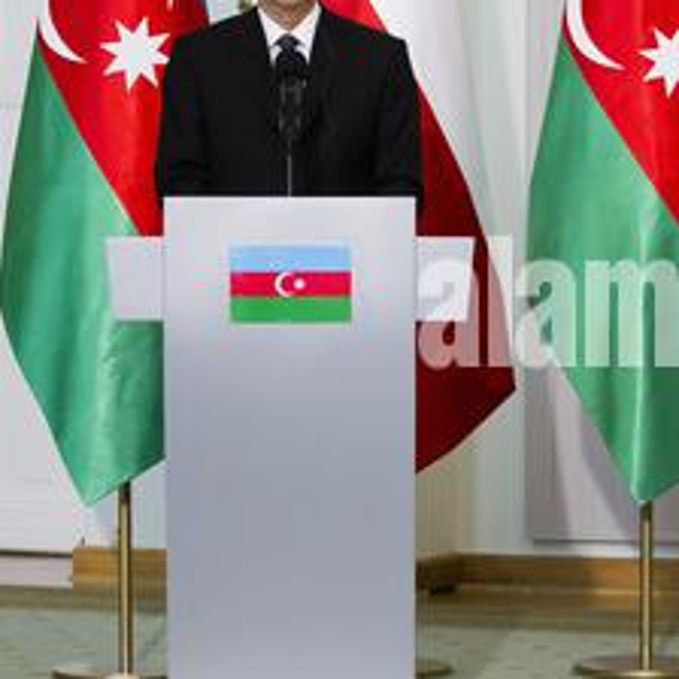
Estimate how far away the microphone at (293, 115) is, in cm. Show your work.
Edges: (290, 35), (290, 195)
Physical size across the view ~ 30.3 cm
Size in pixels = 195 - 35 = 160 px
Focal length ~ 4680 px
Depth = focal length * physical size / size in pixels = 4680 * 30.3 / 160 = 886.3 cm
